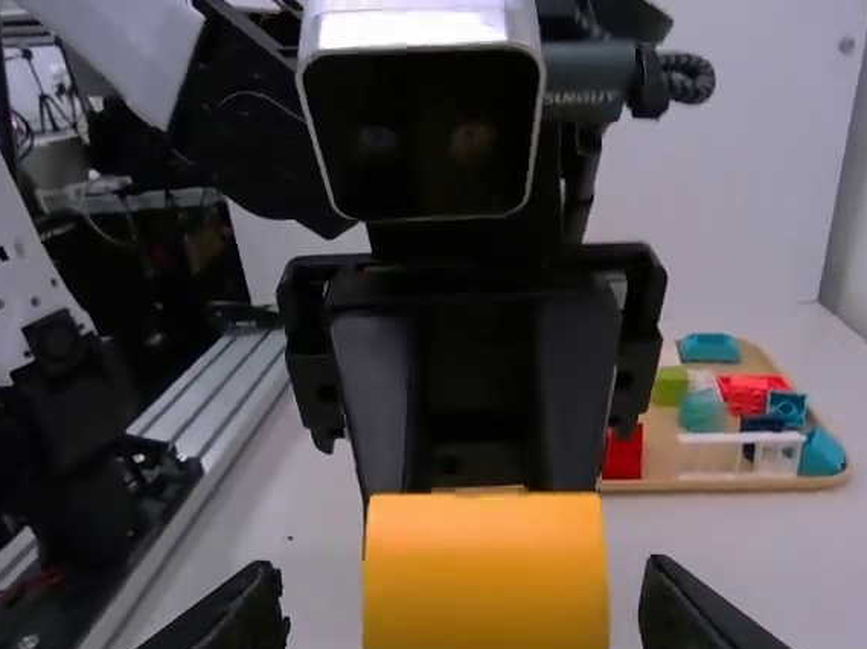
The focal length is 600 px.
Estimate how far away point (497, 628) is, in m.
0.076
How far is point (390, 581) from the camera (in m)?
0.076
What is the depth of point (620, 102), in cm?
11.9
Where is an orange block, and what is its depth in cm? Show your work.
Pixel: (488, 565)
Edge pixels: (361, 611), (608, 611)
Apparent span = 608 − 361 = 247 px
Actual span ≈ 3.2 cm
Distance = focal length × actual span ÷ apparent span = 600 × 3.2 ÷ 247 = 7.8 cm
